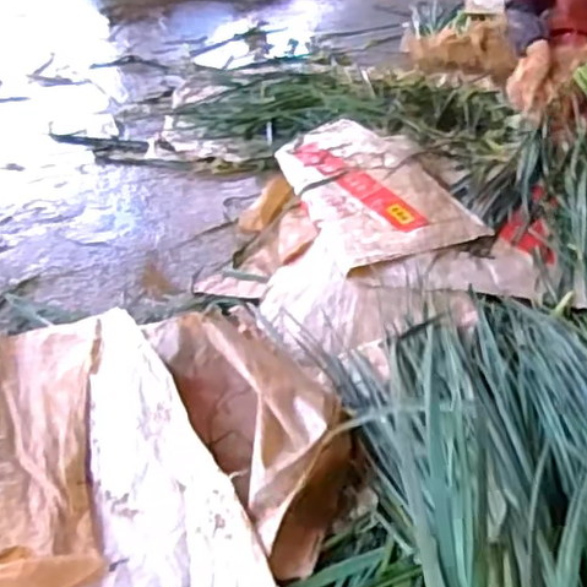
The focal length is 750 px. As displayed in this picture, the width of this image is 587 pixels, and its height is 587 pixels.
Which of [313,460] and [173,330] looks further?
[173,330]

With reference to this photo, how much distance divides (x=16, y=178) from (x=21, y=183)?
37 mm

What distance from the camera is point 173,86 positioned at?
2485mm

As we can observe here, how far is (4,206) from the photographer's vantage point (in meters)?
1.835

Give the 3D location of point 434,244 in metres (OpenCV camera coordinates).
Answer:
(0.262, -0.092, 1.368)

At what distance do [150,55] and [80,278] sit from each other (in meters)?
1.487

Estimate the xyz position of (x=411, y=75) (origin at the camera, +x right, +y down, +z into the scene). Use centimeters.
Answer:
(37.1, -69.1, 230.2)

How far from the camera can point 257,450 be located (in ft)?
3.146

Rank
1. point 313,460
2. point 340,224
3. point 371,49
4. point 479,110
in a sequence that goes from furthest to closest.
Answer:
point 371,49
point 479,110
point 340,224
point 313,460

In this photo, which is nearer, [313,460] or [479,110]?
[313,460]

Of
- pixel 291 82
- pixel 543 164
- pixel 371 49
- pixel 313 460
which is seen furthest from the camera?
pixel 371 49

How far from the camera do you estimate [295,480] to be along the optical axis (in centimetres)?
92.9

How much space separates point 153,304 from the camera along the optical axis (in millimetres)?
1492

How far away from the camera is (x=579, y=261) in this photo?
4.558ft

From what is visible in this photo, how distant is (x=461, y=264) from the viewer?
136.2cm

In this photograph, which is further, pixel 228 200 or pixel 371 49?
pixel 371 49

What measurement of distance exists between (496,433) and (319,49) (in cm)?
219.9

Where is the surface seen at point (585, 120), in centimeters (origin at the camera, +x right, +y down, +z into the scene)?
(71.6, -42.5, 174.7)

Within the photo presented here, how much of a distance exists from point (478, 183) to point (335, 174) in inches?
12.94

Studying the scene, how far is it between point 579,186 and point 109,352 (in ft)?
3.369

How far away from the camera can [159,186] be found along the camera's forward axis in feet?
6.218

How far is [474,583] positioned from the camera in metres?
0.533

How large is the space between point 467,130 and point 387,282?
94.4cm
